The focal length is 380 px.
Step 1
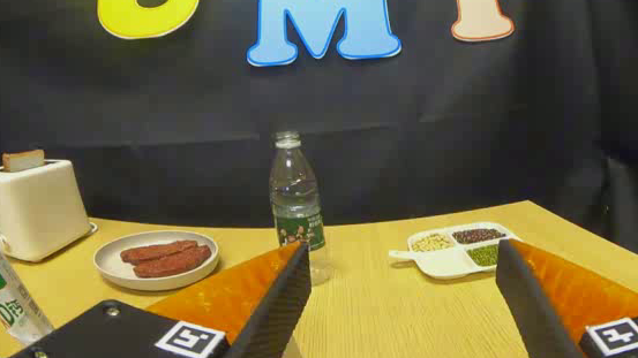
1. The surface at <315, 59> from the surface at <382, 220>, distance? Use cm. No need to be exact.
46
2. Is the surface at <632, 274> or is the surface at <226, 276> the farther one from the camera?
surface at <632, 274>
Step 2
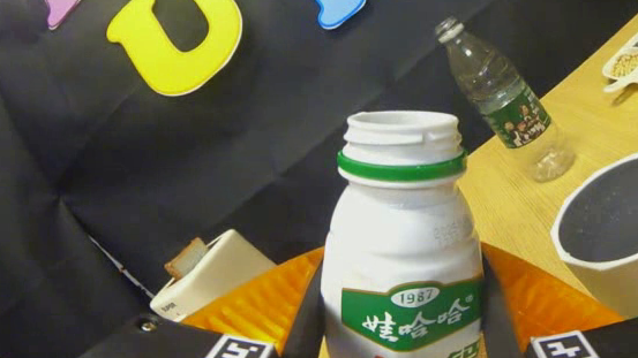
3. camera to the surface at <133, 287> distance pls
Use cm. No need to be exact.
89
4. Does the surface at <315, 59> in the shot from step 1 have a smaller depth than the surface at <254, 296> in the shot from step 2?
no
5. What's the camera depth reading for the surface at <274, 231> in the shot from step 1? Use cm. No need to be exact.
66
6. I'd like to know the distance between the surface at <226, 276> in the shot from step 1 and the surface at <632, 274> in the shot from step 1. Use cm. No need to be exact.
45
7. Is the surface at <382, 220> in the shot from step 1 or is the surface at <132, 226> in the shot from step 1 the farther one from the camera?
surface at <382, 220> in the shot from step 1
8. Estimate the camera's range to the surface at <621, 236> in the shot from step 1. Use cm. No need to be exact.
78
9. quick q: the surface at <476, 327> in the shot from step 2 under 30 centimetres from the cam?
yes
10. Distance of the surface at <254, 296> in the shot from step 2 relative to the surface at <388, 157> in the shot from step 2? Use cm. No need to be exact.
7
